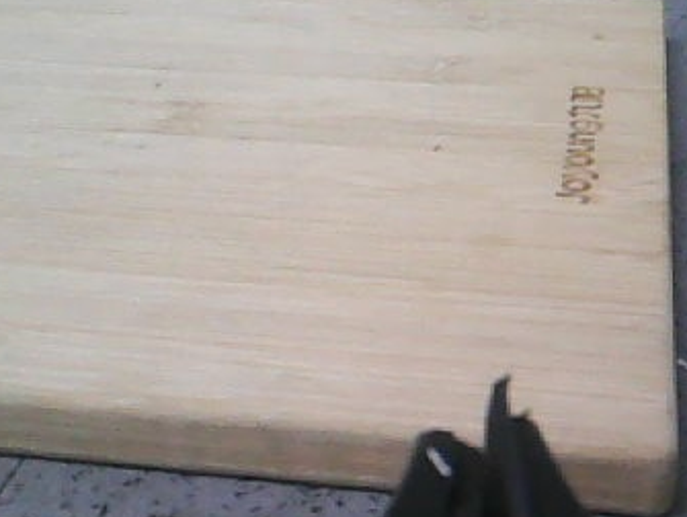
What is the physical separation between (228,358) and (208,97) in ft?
0.420

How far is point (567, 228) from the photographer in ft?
0.790

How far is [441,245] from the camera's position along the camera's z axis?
0.240 m

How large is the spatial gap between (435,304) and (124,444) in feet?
0.227

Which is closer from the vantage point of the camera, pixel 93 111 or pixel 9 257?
pixel 9 257

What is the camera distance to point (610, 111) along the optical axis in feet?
0.951

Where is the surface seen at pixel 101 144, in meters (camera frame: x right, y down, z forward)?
(-0.068, -0.032, 0.296)

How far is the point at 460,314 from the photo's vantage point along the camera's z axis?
0.217 meters

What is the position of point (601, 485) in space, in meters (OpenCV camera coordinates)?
(0.048, 0.042, 0.184)

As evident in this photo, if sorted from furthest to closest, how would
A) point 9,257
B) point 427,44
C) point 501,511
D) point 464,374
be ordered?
point 427,44 > point 9,257 > point 464,374 > point 501,511

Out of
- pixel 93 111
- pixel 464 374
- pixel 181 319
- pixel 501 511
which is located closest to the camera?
pixel 501 511

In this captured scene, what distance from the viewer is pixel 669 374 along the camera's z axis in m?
0.195

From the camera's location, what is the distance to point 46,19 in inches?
15.10

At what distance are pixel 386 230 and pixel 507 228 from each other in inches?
1.17

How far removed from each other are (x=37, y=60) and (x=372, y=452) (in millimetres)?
217

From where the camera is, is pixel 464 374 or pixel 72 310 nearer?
pixel 464 374

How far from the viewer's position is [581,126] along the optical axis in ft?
0.931

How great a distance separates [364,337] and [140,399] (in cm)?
4.6

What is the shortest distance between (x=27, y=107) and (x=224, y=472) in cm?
16.1

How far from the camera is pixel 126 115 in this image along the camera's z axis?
0.312 meters

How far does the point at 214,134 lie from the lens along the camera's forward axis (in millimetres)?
297

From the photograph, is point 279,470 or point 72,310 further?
point 72,310

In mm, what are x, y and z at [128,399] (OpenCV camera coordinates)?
(-41, 27, 205)
